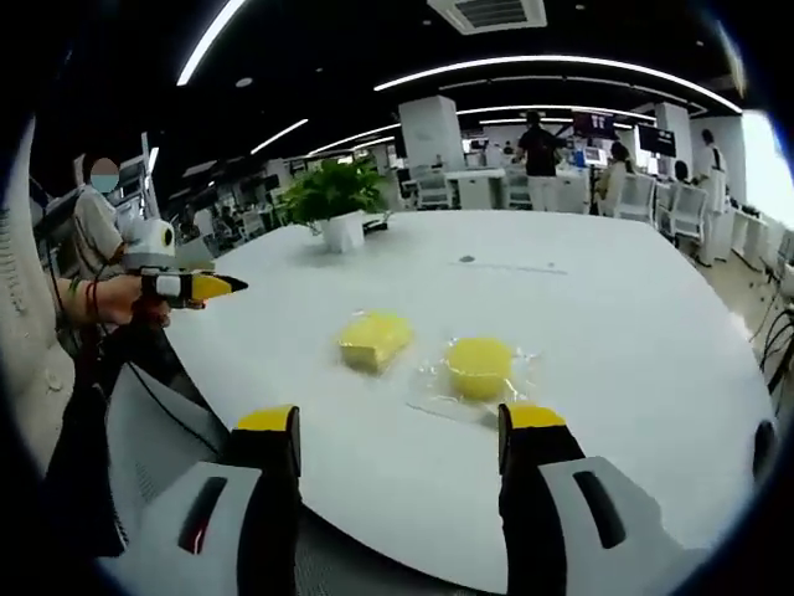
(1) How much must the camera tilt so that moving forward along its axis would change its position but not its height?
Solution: 28 deg
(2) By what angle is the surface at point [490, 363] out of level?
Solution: 5 deg
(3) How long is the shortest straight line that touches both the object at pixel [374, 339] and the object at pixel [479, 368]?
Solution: 0.09 m
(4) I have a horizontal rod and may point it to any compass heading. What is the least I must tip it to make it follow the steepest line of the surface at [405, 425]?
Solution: 0 deg
